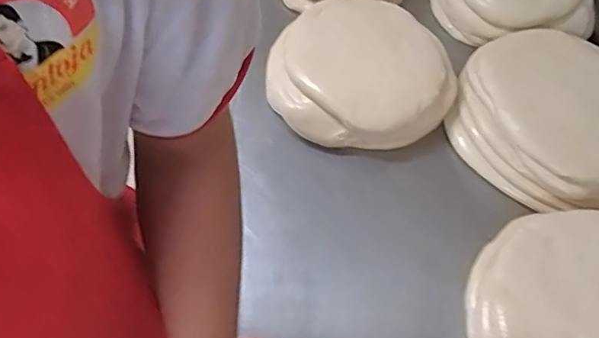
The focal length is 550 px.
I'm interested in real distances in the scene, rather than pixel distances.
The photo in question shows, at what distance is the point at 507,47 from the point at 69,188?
724mm

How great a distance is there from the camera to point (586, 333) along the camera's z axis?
585 mm

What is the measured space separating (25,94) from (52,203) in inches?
2.67

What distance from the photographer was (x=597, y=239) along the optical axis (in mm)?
637

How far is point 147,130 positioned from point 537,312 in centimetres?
47.7

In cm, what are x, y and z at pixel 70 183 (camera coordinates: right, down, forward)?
(-11.3, 0.6, 27.9)

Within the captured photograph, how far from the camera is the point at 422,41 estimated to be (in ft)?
2.706

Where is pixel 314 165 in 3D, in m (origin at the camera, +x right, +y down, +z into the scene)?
(0.022, -0.006, 0.778)

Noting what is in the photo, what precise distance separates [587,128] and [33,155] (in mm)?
675

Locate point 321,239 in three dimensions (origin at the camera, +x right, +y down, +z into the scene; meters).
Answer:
(0.030, 0.089, 0.717)

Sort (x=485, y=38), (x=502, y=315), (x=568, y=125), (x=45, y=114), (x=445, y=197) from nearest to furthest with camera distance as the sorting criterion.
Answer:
(x=45, y=114) < (x=502, y=315) < (x=568, y=125) < (x=445, y=197) < (x=485, y=38)

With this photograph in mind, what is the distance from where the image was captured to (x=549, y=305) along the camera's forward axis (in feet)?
1.984

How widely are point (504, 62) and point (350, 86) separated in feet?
0.752

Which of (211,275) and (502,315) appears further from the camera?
(502,315)

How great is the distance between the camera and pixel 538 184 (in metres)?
0.736

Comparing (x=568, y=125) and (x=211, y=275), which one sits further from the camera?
(x=568, y=125)

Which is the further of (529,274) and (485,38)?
(485,38)

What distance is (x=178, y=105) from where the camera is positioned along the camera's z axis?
321 mm

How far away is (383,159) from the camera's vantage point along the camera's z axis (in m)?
0.799

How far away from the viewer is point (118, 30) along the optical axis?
0.803 ft

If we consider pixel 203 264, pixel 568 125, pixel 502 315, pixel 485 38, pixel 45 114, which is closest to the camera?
pixel 45 114

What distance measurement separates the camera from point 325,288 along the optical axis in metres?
0.694

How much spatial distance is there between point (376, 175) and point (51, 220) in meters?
0.562
